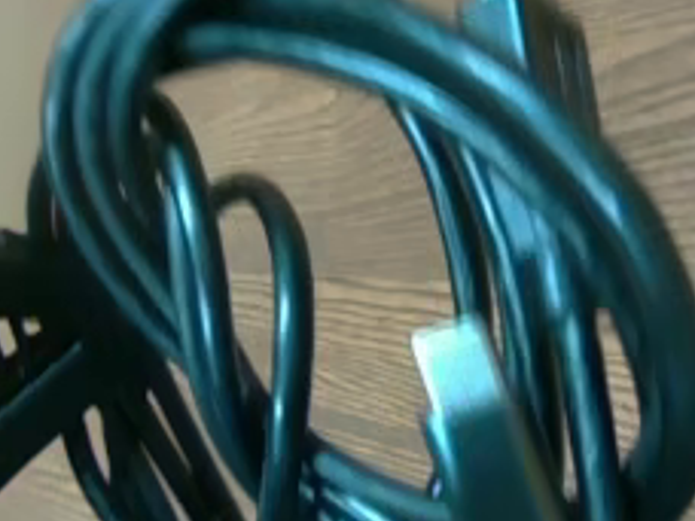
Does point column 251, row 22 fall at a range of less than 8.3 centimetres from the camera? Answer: No.
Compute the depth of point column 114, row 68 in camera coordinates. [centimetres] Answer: I'd say 13.0 centimetres.
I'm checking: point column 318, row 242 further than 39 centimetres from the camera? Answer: Yes.
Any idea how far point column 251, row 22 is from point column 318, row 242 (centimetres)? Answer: approx 45.2 centimetres
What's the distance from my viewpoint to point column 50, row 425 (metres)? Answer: 0.159 metres, roughly.
